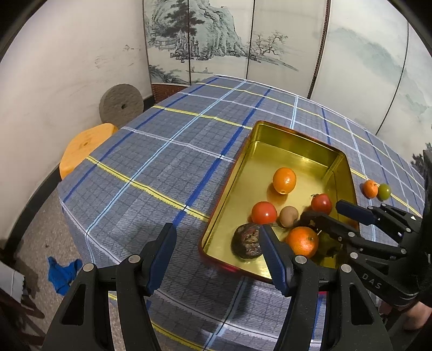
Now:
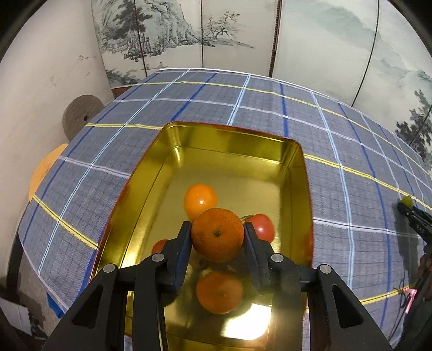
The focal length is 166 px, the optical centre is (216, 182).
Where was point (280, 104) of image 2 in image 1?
[323, 125]
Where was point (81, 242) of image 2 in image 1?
[163, 202]
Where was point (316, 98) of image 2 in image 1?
[349, 125]
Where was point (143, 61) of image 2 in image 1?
[189, 64]
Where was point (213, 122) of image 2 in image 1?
hidden
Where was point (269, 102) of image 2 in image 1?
[316, 122]
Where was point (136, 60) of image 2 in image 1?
[182, 61]
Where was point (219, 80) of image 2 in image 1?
[275, 96]
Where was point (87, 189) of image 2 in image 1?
[170, 158]
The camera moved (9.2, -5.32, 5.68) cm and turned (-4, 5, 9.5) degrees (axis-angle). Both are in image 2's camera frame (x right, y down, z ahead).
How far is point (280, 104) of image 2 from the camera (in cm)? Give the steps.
Same point in image 1: (323, 125)
Lens distortion: too large to triangulate
Depth by eye ≈ 33.6 cm
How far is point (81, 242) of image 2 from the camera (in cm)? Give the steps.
Same point in image 1: (163, 202)
Lens distortion: too large to triangulate
Depth by eye ≈ 15.4 cm
